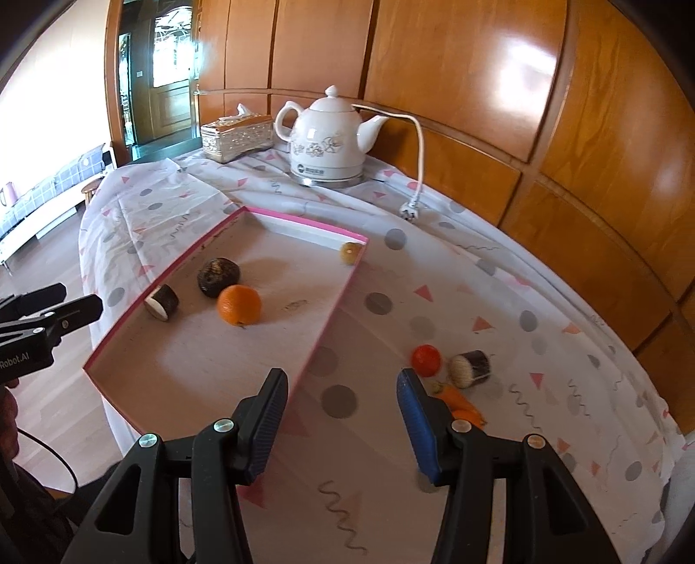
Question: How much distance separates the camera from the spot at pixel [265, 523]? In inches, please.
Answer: 5.4 inches.

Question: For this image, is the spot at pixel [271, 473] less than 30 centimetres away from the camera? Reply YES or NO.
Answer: YES.

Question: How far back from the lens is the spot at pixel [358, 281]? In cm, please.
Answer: 30.5 centimetres.

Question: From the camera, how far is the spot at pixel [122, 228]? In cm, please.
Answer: 33.9 centimetres.

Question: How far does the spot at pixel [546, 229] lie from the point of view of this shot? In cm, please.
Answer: 34.2 centimetres.

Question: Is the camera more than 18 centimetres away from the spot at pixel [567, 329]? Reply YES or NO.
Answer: YES.

